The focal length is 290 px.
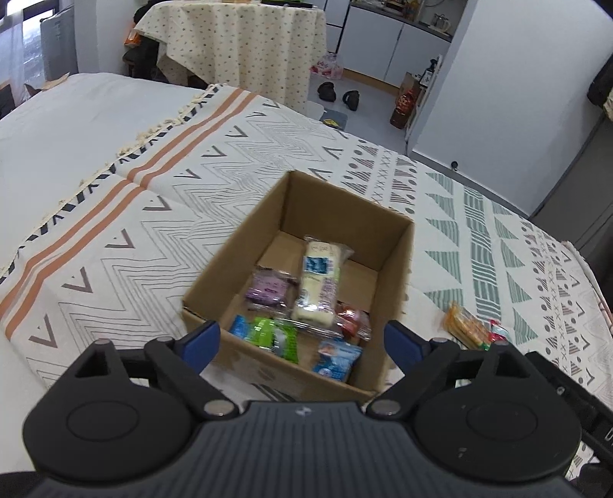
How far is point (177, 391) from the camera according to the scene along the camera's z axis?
0.216ft

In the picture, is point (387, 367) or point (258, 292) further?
point (258, 292)

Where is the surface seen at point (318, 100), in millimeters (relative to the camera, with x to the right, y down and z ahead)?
(109, -1094, 1797)

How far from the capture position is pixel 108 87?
60.2 cm

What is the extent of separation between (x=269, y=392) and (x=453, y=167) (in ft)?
5.304

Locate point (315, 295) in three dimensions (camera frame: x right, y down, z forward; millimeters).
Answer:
(12, 38, 275)

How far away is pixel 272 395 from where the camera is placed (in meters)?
0.249

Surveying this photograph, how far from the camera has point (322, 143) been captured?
0.560 m

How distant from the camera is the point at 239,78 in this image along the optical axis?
0.666 meters

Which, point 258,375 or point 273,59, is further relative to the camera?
point 273,59

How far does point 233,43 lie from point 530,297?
2.938 feet

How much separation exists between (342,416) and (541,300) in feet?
1.893

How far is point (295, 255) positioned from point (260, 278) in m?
0.069

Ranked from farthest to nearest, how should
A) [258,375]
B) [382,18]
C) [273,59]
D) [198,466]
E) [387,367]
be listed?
[382,18], [273,59], [258,375], [387,367], [198,466]

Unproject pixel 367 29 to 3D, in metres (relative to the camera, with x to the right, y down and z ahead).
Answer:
(0.568, -2.004, 1.883)

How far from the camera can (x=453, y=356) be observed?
8.0 cm

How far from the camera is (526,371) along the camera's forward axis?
0.211 ft

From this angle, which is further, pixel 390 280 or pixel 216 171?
pixel 216 171

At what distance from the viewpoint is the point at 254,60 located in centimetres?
64.6

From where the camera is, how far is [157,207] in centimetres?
37.5

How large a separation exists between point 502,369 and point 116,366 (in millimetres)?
128

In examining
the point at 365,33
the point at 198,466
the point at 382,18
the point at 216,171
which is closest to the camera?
the point at 198,466

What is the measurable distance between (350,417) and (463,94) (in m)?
1.586
